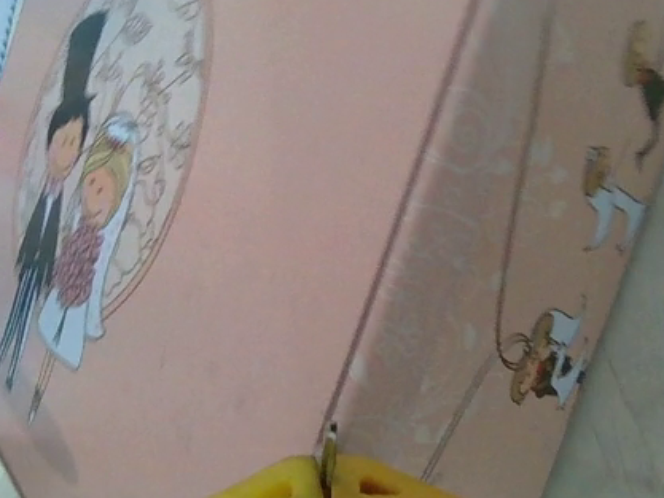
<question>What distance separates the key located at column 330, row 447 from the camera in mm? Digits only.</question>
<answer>91</answer>
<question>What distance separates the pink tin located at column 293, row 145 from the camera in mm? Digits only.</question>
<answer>115</answer>
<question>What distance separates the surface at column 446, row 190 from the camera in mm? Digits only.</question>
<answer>97</answer>
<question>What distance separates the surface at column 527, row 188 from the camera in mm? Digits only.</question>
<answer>111</answer>
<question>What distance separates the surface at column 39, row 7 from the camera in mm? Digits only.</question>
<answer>243</answer>
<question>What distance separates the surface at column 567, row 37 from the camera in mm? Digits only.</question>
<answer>107</answer>
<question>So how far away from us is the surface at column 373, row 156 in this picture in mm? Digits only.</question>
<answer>101</answer>
